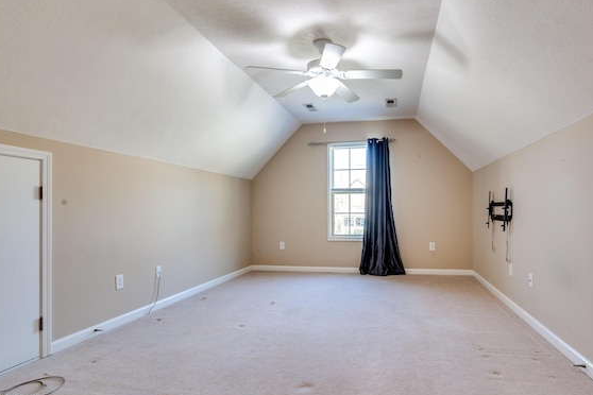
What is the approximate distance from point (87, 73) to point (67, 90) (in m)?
0.18

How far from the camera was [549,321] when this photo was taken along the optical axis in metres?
3.00

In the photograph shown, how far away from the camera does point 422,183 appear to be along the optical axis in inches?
234

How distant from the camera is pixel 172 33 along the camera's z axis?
2.80m

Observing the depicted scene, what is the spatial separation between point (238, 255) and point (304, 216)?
48.9 inches

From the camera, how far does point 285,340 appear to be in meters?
3.06

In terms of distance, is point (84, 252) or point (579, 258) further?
point (84, 252)

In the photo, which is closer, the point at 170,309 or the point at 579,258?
the point at 579,258

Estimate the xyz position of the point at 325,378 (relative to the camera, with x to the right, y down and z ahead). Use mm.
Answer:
(179, 1114, 2368)

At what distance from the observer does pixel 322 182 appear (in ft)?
20.6

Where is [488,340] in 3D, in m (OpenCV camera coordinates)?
(1.51, 1.12, 3.04)

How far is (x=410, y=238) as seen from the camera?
5.96 metres

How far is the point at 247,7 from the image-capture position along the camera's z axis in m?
2.64

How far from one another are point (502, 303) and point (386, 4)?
3305 millimetres

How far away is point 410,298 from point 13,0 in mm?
4248

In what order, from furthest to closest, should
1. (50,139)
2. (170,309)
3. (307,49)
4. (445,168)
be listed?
(445,168)
(170,309)
(307,49)
(50,139)

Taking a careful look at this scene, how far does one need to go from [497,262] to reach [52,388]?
172 inches

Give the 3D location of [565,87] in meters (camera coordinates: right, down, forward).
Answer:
(1.64, -0.67, 2.35)

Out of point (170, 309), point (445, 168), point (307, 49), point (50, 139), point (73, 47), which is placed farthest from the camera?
point (445, 168)

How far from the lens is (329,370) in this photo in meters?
2.49

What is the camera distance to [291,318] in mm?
3679

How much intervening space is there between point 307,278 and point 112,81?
3856 millimetres

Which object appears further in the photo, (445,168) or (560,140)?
(445,168)
